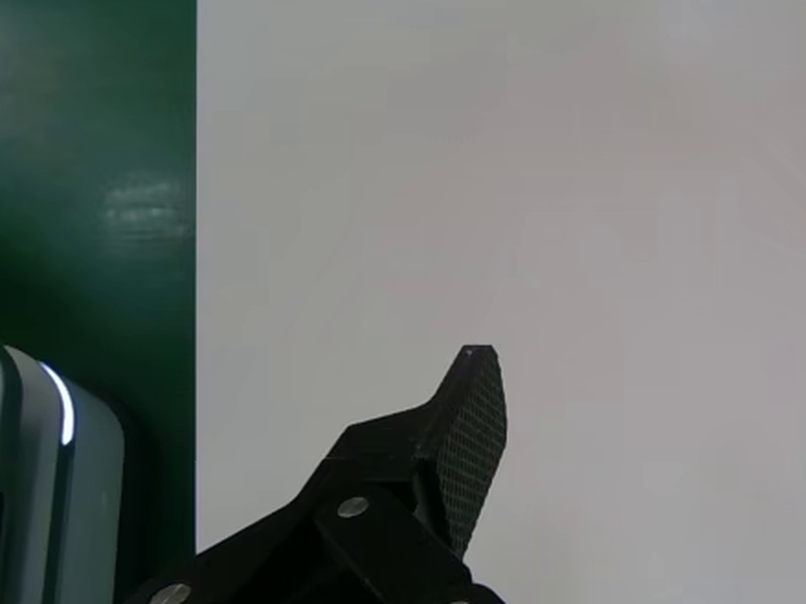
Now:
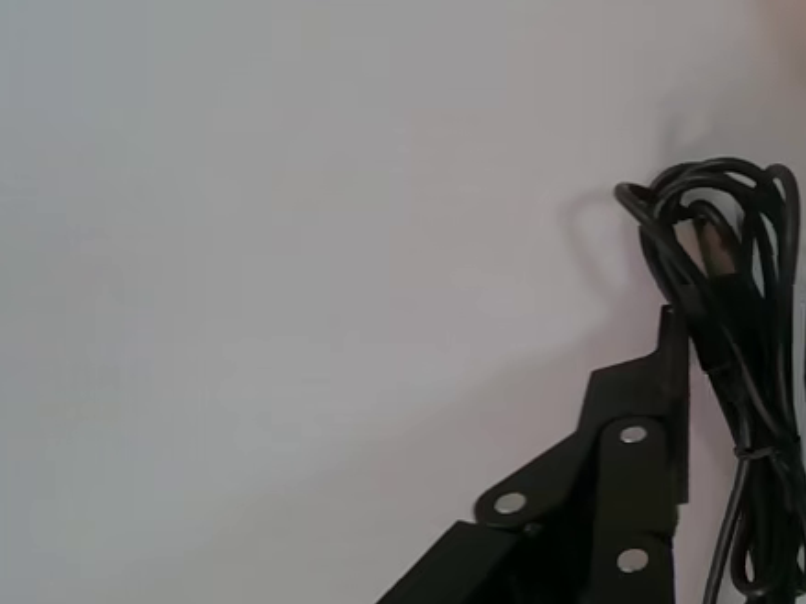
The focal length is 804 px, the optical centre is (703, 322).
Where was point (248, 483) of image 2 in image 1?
[772, 559]
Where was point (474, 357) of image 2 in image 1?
out of view
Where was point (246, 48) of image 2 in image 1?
[762, 389]
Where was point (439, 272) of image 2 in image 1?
out of view
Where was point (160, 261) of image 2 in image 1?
[738, 470]
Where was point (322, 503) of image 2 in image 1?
[798, 570]
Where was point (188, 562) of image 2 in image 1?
[753, 590]
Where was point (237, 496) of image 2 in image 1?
[768, 564]
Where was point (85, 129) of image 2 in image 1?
[714, 422]
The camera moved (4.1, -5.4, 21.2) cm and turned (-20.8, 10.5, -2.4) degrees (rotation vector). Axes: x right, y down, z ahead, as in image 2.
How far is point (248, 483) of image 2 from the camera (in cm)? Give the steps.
In image 1: (772, 559)
Lens distortion: small
Corrected for the turn = (772, 559) rotated by (20.8, -10.5, 2.4) degrees = (619, 259)
Disparity in x = 619 - 248 = 371 px
Pixels from centre = 619 - 703 = -84 px
Depth = (focal length * move right - pixels from centre * move ahead) / disparity = (804 * 4.1 - (-84) * 21.2) / 371 = (3296.4 - (-1780.8)) / 371 = 5077.2 / 371 = 13.7 cm
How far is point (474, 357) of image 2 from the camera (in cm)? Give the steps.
In image 1: out of view, so can't triangulate
Estimated depth ~ 15.2 cm
